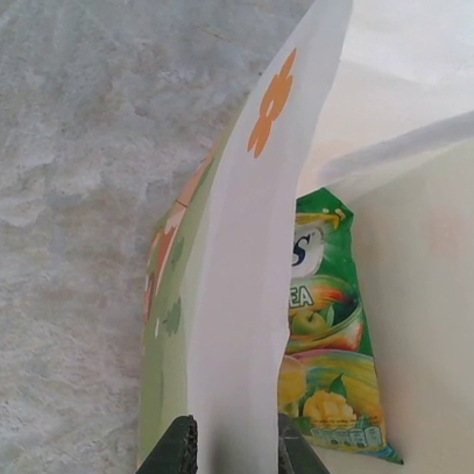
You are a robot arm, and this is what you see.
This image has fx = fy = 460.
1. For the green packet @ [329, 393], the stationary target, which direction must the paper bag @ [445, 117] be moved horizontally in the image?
Left.
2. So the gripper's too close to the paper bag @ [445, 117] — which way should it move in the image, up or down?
Down.
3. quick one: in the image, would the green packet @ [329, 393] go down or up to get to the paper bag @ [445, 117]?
Up.
